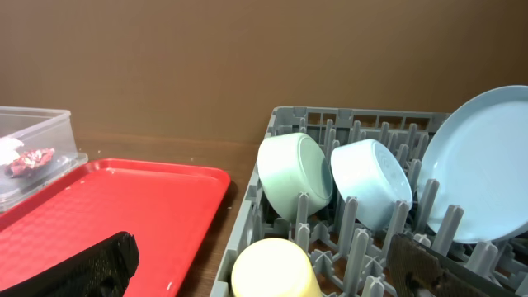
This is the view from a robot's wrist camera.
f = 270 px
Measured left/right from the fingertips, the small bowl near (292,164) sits 0.034 m to the right.
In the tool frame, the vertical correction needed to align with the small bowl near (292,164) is 0.073 m down.
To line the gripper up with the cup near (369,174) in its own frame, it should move 0.120 m to the right and 0.081 m down.
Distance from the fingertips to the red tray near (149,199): 0.392 m.
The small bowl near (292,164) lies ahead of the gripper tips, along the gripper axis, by 0.198 m.
